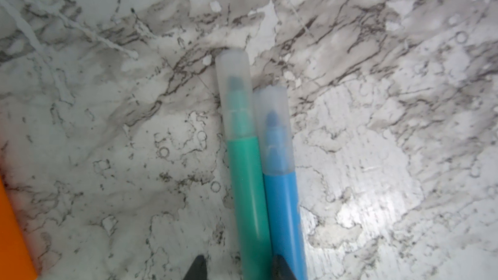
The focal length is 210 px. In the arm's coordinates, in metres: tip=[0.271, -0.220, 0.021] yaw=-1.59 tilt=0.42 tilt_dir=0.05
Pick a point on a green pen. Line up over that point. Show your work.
Green pen: pixel (249, 202)
Going straight down, the gripper lands at: (237, 258)
Gap right in the picture: about 0.005 m
Gap up in the picture: about 0.027 m
Picture right, in the arm's axes = (cos(yaw), sin(yaw)) = (cos(-1.59), sin(-1.59)) = (-0.019, -1.000)
Picture up, in the arm's axes = (-sin(yaw), cos(yaw)) = (1.000, -0.019)
Move = gap right * picture right + gap up * picture up = 0.005 * (-0.019, -1.000) + 0.027 * (1.000, -0.019) = (0.027, -0.006) m
Goal = tip + move = (0.271, -0.220) + (0.027, -0.006) = (0.298, -0.226) m
Length of the move = sqrt(0.027^2 + (-0.006)^2) = 0.028 m
Lined up before moving (within 0.02 m)? 0.028 >= 0.02, so no
